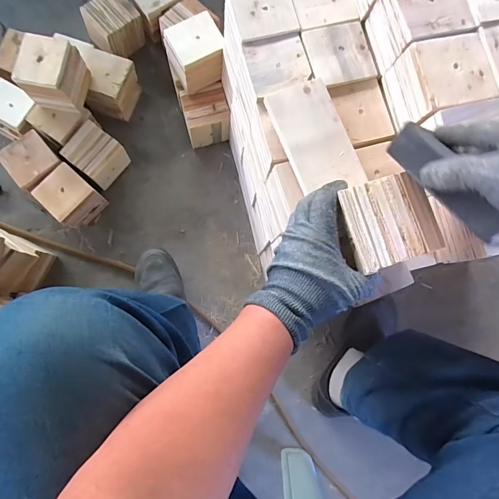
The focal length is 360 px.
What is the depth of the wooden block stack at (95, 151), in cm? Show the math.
Opposite edges: (73, 134), (120, 174)
True size ≈ 13.2 cm
Apparent size = √((120 - 73)² + (174 - 134)²) = 62 px
Distance = focal length · true size / apparent size = 360 · 13.2 / 62 = 76.6 cm
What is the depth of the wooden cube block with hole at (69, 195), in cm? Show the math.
Opposite edges: (47, 175), (92, 220)
True size ≈ 13.6 cm
Apparent size = √((92 - 47)² + (220 - 175)²) = 64 px
Distance = focal length · true size / apparent size = 360 · 13.6 / 64 = 76.5 cm
